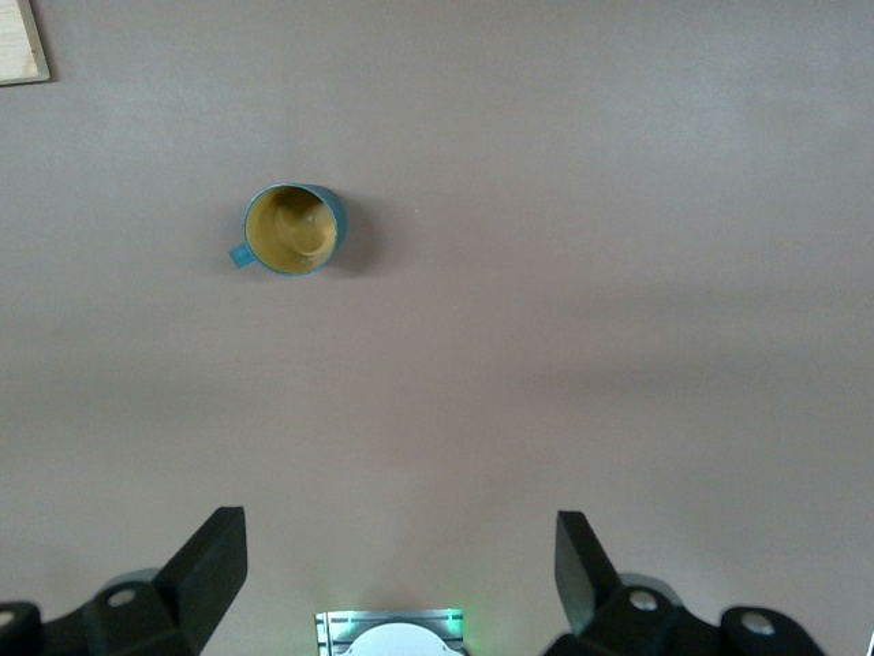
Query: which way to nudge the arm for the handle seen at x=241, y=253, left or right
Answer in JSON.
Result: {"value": "left"}
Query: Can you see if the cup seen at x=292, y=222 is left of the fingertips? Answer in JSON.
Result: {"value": true}
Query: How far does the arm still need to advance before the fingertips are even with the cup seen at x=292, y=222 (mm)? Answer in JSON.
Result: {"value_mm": 404}
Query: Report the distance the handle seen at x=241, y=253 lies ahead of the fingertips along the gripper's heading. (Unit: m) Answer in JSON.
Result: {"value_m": 0.325}
